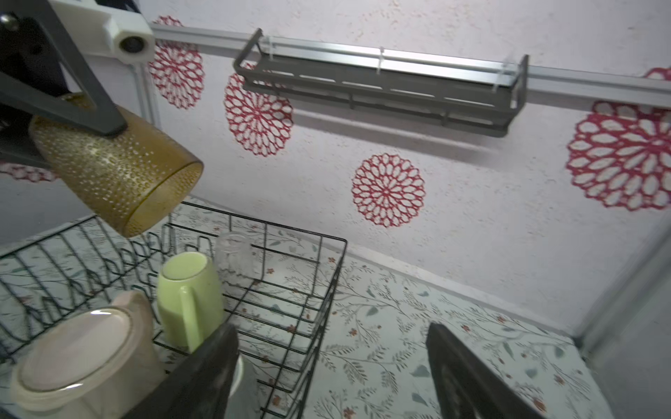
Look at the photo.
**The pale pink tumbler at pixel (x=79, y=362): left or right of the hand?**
left

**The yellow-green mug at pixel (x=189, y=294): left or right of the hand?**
left

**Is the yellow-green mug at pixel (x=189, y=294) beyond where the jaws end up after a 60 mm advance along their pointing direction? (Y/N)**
Y

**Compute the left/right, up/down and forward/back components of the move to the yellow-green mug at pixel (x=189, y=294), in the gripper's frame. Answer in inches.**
left: 7.1 in, down: 5.6 in and forward: 6.2 in

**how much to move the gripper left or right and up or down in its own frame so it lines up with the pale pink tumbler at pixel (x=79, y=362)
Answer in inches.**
left: 8.3 in and down: 4.4 in

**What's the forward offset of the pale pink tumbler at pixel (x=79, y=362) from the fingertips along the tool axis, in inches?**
2.3 in

